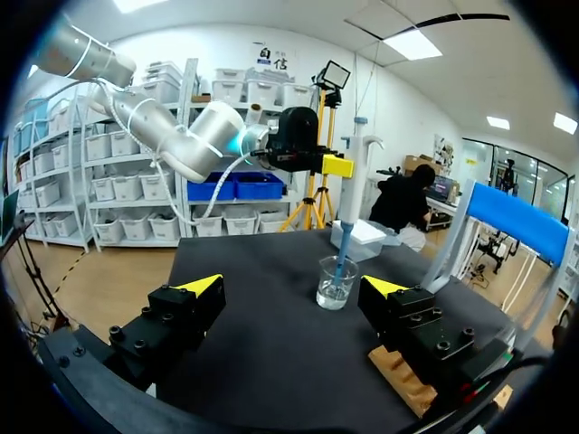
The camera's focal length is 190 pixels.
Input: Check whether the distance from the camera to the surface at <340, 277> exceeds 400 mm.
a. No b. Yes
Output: a. No
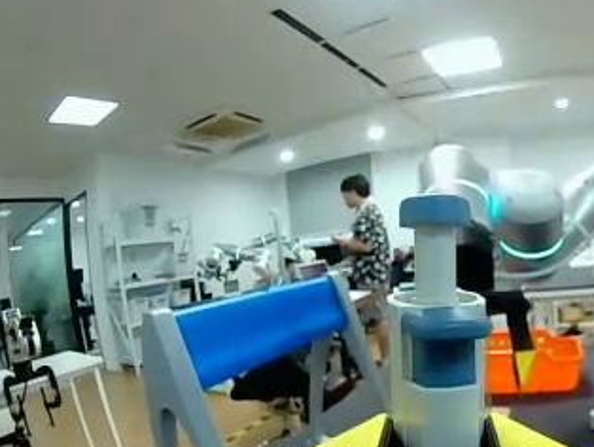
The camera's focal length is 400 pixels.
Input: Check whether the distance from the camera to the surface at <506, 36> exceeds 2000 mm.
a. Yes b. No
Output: a. Yes
